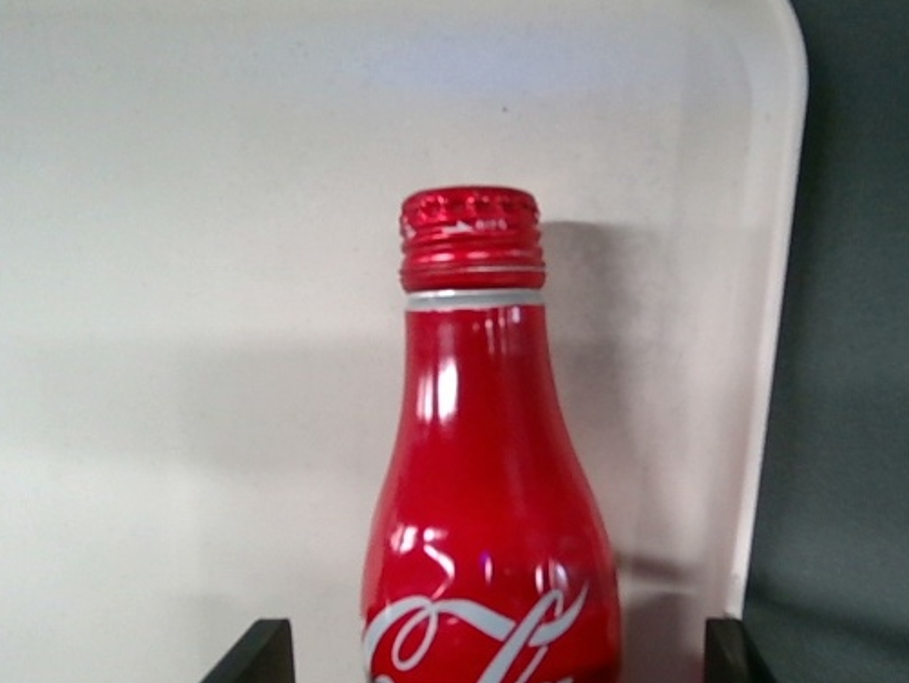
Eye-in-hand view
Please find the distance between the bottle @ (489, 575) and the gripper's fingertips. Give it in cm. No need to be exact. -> 4
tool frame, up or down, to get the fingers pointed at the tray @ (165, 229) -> up
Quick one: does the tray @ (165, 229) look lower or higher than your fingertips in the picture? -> higher
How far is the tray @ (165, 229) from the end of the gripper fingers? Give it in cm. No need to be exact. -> 14
